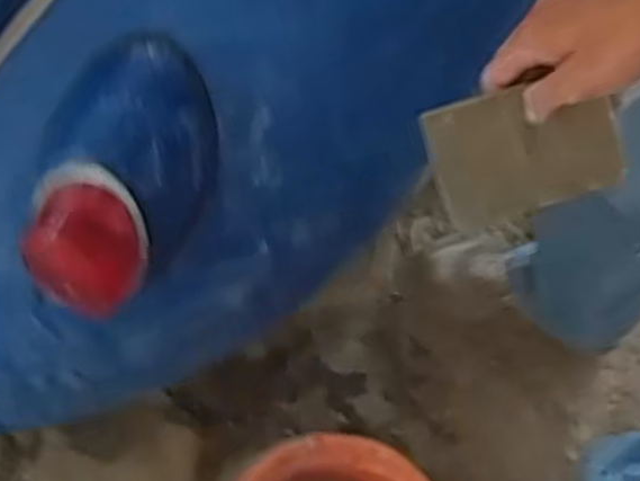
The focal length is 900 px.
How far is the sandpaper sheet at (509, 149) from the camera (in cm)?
57.9
